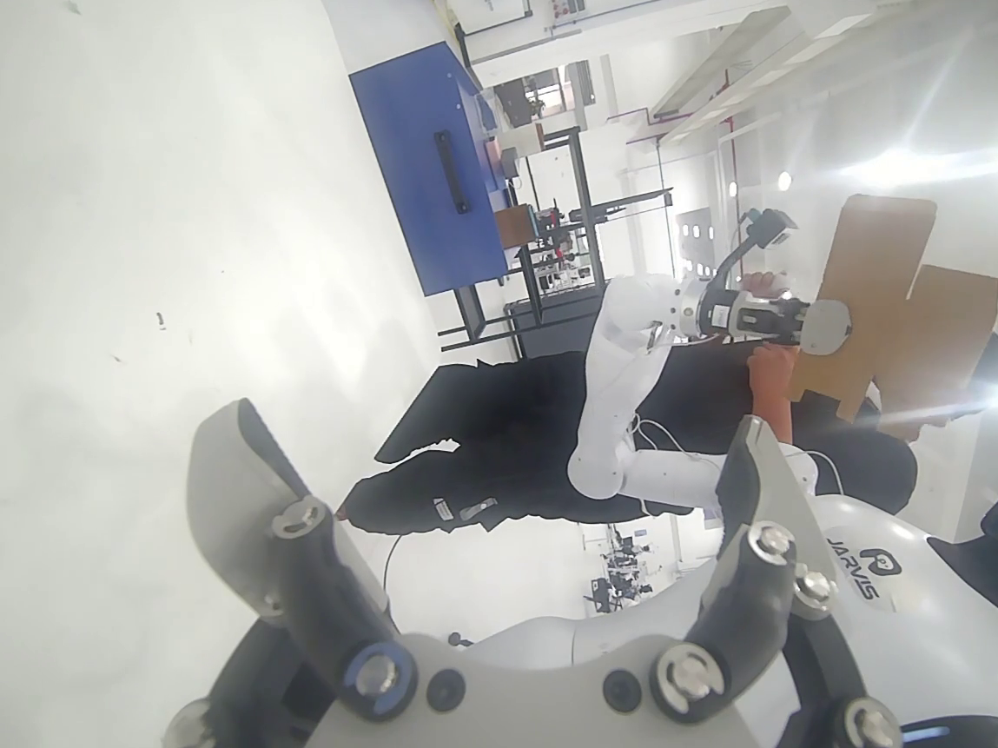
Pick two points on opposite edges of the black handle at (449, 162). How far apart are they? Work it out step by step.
Real size ≈ 14.6 cm
Endpoints: (440, 130), (463, 213)
Size in the image = √((463 − 440)² + (213 − 130)²) = 86 px
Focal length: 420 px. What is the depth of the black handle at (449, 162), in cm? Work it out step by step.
Distance = focal length × real size / size in the image = 420 × 14.6 / 86 = 71.3 cm
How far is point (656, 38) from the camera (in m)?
5.181
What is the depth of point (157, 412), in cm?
24.9
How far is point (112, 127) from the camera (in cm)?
24.5
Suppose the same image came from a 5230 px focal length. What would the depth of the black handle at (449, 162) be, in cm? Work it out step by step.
Distance = focal length × real size / size in the image = 5230 × 14.6 / 86 = 887.9 cm
